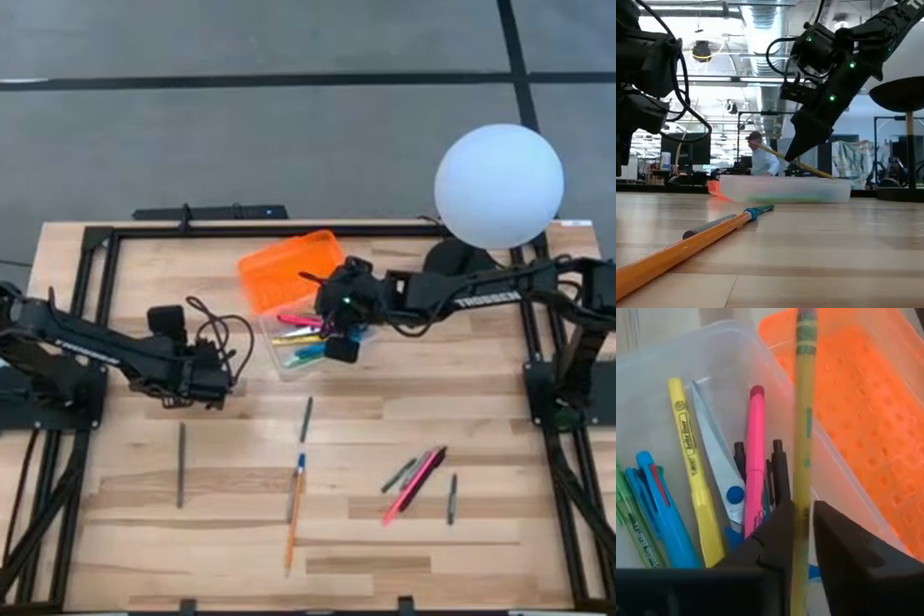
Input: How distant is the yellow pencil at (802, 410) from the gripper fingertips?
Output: 39 mm
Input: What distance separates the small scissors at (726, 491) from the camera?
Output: 162 mm
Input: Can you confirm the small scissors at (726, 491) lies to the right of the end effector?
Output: no
